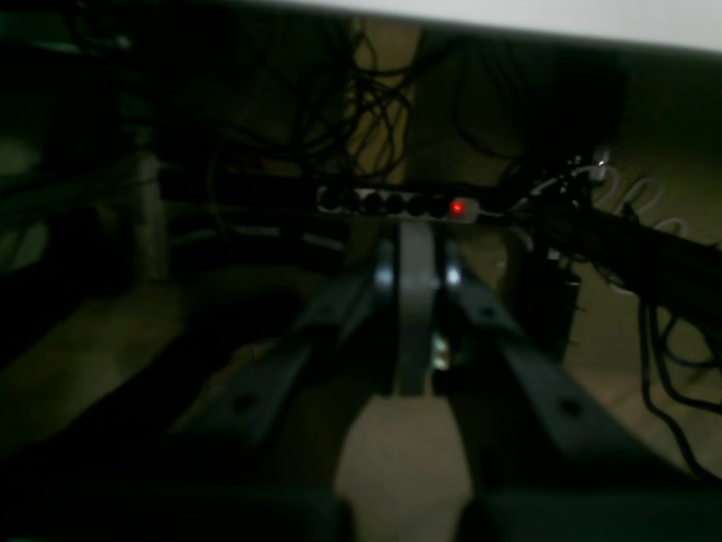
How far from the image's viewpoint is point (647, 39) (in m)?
0.097

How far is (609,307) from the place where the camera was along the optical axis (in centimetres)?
41.7

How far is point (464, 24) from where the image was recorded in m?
0.104

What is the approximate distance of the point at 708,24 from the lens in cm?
9.4

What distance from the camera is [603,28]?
9.8cm

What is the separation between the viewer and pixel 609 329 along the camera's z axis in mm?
423

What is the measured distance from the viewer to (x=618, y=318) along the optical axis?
419mm
